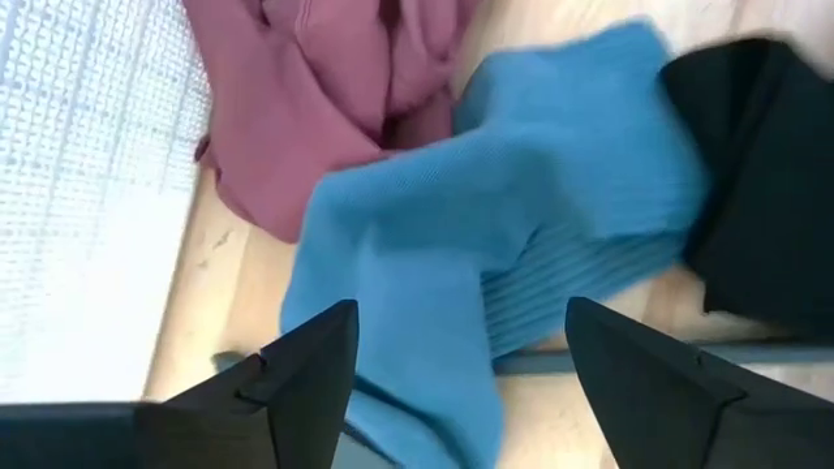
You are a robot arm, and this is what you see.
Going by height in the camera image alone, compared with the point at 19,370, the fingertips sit higher.
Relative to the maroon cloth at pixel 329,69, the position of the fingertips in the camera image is lower.
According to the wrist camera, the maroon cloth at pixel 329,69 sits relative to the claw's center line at 61 mm up.
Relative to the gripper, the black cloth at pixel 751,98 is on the right.
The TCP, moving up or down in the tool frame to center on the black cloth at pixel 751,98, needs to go 52 mm up.
